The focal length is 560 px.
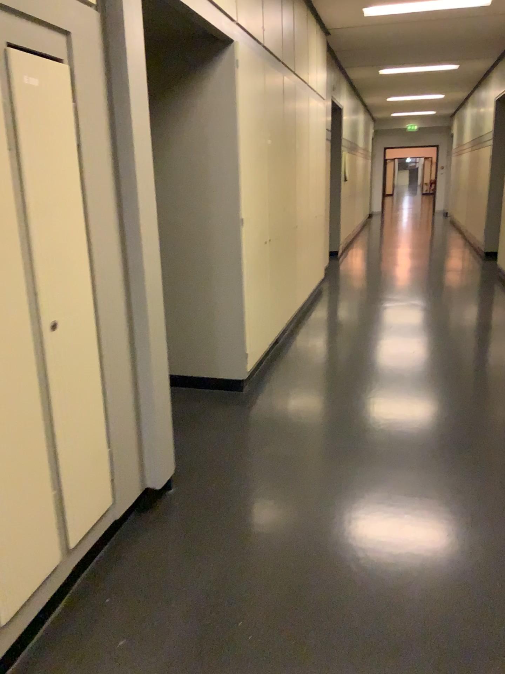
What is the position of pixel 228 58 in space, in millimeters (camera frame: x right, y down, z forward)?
(-131, -1577, 3248)

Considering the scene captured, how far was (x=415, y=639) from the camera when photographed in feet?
5.72

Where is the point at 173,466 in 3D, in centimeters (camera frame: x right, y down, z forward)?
(-39, 68, 280)

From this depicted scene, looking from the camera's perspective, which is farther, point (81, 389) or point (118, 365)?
point (118, 365)

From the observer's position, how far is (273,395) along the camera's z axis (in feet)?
12.2

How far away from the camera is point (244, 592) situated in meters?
1.96

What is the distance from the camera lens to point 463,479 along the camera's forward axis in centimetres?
265

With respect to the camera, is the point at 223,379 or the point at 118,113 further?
the point at 223,379

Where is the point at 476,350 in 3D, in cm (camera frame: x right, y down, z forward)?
(179, 16, 445)

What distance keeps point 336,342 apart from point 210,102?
2271 mm

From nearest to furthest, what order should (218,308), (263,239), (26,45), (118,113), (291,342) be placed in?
(26,45), (118,113), (218,308), (263,239), (291,342)

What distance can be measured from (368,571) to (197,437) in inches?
52.8

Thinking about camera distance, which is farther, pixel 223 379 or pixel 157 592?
pixel 223 379

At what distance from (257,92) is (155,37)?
0.84 meters

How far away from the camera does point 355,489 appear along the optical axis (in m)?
2.58

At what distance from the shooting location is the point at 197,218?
138 inches

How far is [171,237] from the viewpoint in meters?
3.60

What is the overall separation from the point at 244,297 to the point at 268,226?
78cm

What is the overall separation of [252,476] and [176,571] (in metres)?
0.73

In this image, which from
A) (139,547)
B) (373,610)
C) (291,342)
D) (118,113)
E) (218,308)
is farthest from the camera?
(291,342)

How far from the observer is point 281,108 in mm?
4531

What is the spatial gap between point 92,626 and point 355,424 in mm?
1883

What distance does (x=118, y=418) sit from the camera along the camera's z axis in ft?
7.37
